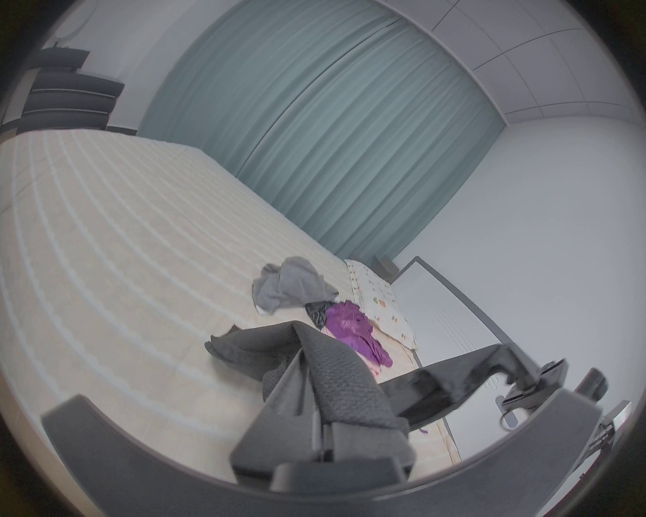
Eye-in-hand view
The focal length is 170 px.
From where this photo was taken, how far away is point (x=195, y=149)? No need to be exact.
3 feet.
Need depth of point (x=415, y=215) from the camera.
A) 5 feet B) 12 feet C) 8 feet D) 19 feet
A) 5 feet
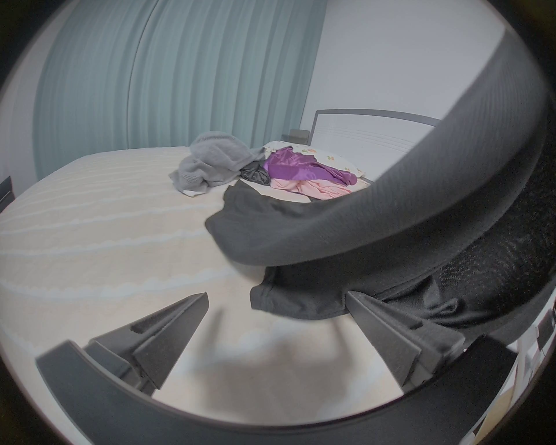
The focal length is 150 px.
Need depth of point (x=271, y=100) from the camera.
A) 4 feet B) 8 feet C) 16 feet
A) 4 feet
